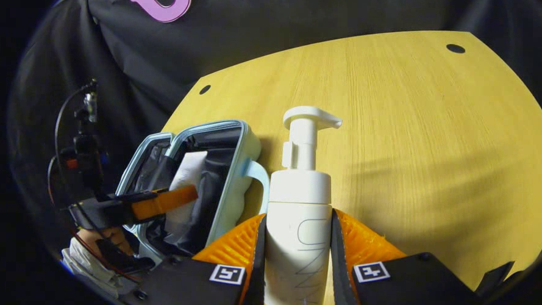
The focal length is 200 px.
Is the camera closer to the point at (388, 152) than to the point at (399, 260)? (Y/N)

N

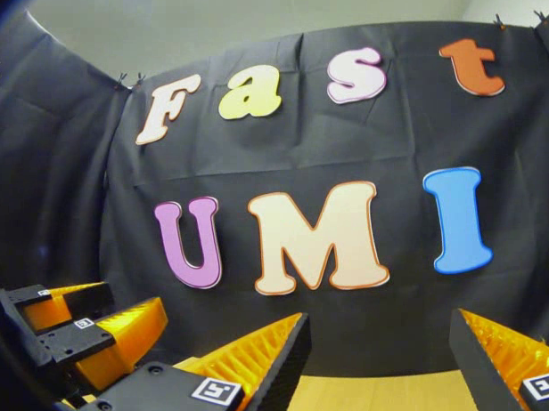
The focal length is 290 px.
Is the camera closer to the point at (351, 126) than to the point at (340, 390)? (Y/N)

N

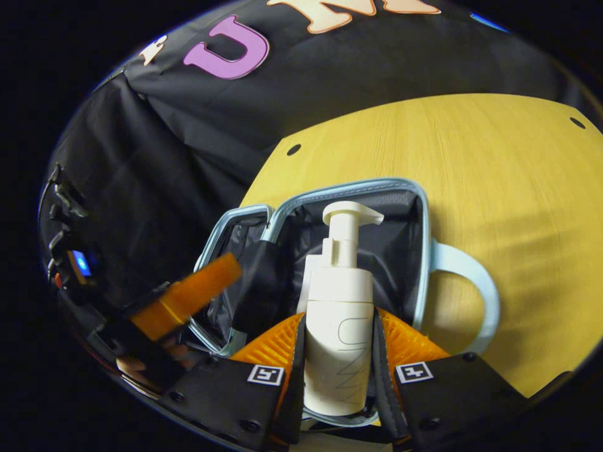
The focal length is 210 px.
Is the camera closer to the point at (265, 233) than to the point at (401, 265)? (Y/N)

N

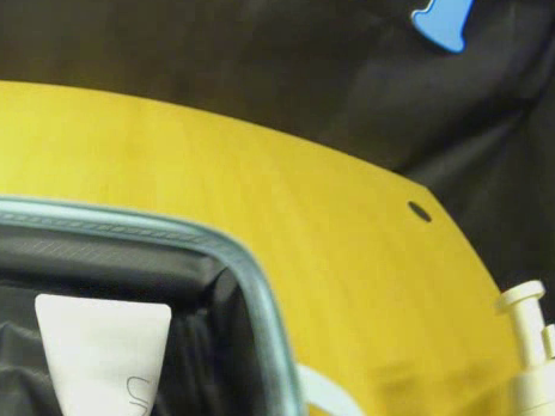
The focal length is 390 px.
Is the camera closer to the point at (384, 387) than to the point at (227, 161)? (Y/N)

Y

